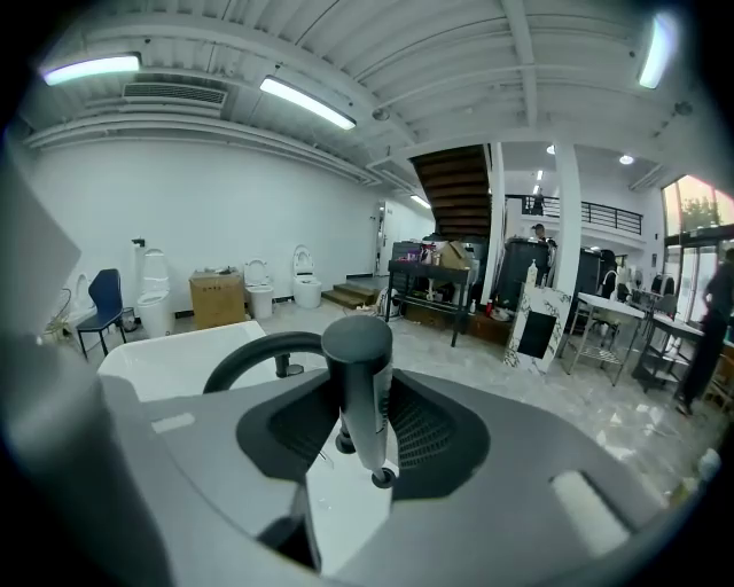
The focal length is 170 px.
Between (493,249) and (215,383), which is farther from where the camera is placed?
(493,249)

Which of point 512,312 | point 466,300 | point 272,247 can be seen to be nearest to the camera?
point 512,312

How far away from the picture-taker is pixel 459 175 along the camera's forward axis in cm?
263.9

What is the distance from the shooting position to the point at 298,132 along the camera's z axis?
2.173 meters

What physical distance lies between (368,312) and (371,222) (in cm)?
255.4

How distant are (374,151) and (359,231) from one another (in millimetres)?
1771

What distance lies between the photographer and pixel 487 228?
3284 mm

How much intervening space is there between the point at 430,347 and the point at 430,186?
3166 mm

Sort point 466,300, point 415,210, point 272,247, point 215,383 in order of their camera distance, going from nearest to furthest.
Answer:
point 215,383, point 466,300, point 272,247, point 415,210

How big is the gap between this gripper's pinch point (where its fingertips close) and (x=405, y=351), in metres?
1.757

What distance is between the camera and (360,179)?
3.600 m

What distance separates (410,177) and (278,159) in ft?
9.462

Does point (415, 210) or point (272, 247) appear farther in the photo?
point (415, 210)

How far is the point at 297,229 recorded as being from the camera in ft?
9.568

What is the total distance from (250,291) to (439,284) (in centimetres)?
260.2

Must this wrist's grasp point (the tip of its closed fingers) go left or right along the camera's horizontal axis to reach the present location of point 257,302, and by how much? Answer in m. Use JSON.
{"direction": "left", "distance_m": 1.454}

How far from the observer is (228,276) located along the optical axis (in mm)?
1695

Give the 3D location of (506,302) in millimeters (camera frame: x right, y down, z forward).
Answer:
(1823, 181, 1889)

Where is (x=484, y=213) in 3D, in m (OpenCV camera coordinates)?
(2.440, -1.535, 3.002)

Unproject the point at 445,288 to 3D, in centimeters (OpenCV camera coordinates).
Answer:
(123.3, 0.2, 254.6)

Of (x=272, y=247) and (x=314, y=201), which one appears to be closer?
(x=272, y=247)

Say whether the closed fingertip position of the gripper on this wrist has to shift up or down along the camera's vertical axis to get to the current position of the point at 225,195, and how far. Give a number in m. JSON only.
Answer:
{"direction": "up", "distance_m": 1.411}

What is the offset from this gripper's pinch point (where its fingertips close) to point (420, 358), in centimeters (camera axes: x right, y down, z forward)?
(54.1, 63.9, 148.9)

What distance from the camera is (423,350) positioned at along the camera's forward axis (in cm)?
174.0

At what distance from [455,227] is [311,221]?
3314 mm

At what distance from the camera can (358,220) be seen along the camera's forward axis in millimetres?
3939

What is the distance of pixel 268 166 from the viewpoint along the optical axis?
7.457 ft
